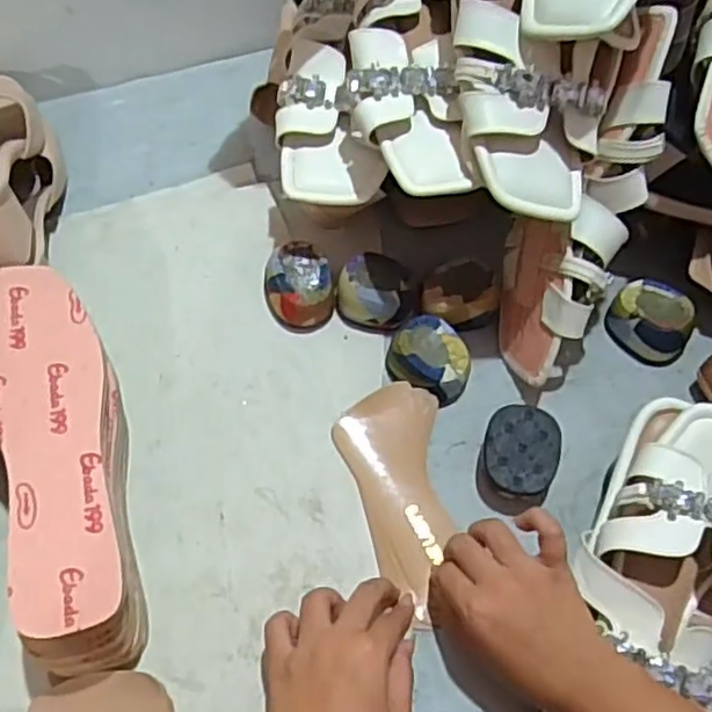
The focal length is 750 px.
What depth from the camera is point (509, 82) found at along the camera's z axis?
17.47 inches

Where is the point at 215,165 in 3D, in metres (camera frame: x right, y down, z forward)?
(-0.123, -0.166, 0.649)

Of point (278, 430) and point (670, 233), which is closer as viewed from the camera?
point (278, 430)

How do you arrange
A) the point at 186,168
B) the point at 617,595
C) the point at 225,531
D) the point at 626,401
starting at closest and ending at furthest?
the point at 617,595
the point at 225,531
the point at 626,401
the point at 186,168

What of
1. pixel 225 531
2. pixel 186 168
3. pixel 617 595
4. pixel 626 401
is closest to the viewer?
pixel 617 595

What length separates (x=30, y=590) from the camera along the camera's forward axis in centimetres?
39.8

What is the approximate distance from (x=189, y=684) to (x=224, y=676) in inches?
0.85

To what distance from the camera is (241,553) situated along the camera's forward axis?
1.634 ft

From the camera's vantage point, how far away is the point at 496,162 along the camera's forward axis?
0.452m

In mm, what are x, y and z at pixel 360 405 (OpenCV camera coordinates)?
(3, 35, 536)

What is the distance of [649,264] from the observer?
0.605m

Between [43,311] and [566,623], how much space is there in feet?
1.211

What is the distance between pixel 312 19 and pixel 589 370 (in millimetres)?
343

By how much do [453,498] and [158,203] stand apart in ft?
1.125

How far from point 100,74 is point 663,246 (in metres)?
0.509

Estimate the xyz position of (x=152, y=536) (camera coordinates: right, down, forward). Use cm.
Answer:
(-13.7, 12.1, 50.1)

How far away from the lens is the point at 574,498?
521 millimetres

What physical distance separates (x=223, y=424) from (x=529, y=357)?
226mm

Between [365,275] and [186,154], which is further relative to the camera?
[186,154]

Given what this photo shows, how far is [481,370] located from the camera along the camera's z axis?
576 millimetres

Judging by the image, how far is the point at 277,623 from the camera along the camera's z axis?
0.439 metres

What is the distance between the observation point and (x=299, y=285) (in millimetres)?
553

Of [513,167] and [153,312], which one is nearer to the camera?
[513,167]
